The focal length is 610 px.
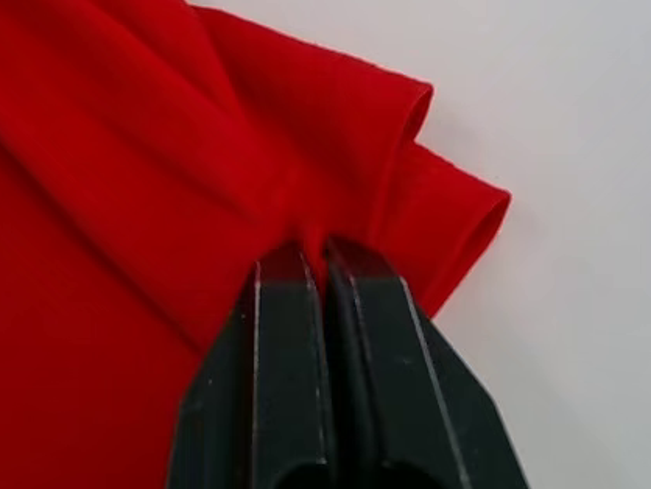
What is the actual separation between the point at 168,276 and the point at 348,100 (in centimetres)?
4.2

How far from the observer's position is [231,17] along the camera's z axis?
0.12m

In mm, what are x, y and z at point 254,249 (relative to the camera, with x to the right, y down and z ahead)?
(-12, 1, 101)

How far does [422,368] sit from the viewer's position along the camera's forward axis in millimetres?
66

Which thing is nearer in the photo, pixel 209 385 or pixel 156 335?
pixel 209 385

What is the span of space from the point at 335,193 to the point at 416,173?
0.01m

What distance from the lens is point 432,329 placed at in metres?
0.07

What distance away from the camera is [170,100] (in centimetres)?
11.0

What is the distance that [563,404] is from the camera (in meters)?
0.10

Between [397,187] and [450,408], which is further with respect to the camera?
[397,187]

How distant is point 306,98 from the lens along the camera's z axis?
105mm

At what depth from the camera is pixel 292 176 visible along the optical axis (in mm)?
104

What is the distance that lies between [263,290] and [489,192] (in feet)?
0.15

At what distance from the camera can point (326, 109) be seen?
0.338 feet

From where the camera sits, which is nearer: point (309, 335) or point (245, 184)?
point (309, 335)

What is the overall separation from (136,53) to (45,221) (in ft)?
0.12

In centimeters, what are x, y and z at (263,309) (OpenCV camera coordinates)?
(-0.7, 0.7, 7.0)

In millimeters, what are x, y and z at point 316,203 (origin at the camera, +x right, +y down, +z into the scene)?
(-2, -7, 101)

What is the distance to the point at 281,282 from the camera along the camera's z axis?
0.07m

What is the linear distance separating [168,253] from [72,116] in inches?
1.44

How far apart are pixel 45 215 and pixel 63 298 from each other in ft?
0.06
